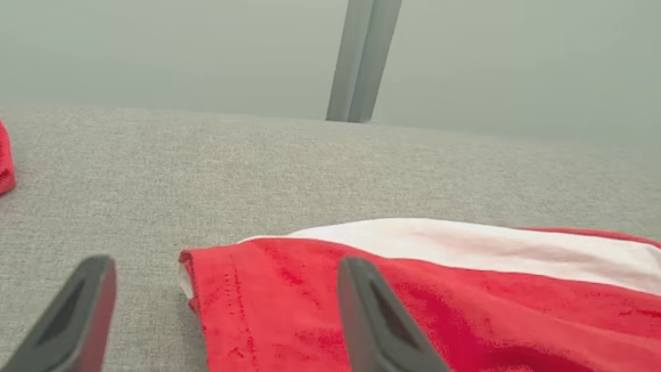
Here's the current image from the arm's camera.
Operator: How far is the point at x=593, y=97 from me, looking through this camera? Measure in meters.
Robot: 0.903 meters
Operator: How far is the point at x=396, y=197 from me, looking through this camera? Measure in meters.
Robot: 0.347 meters
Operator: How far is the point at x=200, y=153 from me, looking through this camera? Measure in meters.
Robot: 0.352 meters
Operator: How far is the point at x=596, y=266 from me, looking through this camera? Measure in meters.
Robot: 0.290 meters
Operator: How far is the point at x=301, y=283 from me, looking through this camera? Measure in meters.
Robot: 0.230 meters
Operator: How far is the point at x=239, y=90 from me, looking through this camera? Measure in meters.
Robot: 0.747 meters
